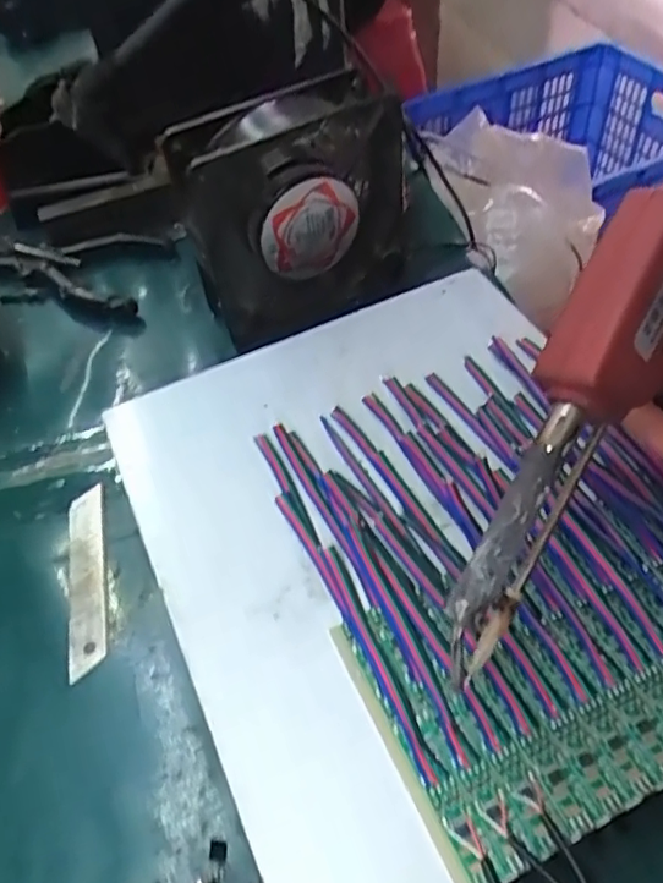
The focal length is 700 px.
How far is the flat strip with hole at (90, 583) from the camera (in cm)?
33.4
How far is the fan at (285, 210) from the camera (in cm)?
40.9
